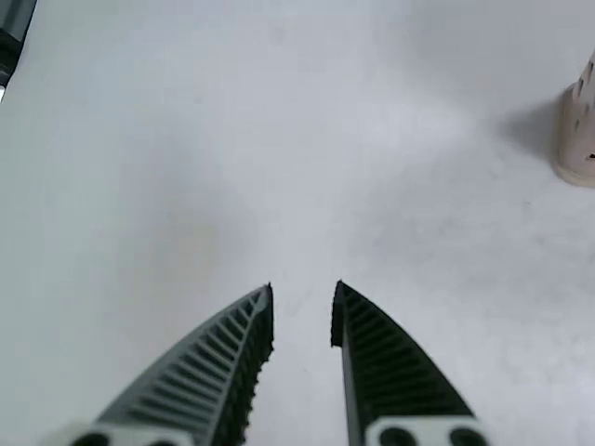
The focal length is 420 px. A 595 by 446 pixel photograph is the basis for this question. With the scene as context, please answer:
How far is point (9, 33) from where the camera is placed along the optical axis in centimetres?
43.4

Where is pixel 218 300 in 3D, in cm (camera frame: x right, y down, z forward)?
(-5.7, 5.5, 30.2)

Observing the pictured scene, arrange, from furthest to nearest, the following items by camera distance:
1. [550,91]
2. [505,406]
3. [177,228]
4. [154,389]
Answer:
[177,228] → [550,91] → [505,406] → [154,389]

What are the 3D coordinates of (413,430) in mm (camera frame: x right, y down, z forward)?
(20, 37, 75)

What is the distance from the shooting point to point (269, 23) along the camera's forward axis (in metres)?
0.349

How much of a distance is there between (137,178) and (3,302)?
0.158 m

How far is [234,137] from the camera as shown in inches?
13.06

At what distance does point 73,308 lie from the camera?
0.337 meters

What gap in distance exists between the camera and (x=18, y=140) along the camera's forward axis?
15.85 inches

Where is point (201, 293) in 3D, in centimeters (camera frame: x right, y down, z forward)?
(-7.1, 5.0, 30.8)

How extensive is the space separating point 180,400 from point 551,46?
30.9cm

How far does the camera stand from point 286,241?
298mm

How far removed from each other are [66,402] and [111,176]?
181mm

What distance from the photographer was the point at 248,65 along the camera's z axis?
34.5cm

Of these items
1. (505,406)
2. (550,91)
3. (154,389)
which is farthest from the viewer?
(550,91)

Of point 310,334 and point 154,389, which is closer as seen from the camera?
point 154,389

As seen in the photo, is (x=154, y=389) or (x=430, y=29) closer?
(x=154, y=389)

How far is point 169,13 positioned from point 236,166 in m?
0.174

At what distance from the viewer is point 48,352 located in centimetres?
33.4

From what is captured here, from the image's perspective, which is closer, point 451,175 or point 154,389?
point 154,389

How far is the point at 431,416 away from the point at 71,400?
0.323 meters

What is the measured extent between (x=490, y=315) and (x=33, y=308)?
34.8 centimetres

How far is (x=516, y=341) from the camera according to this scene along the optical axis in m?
0.242
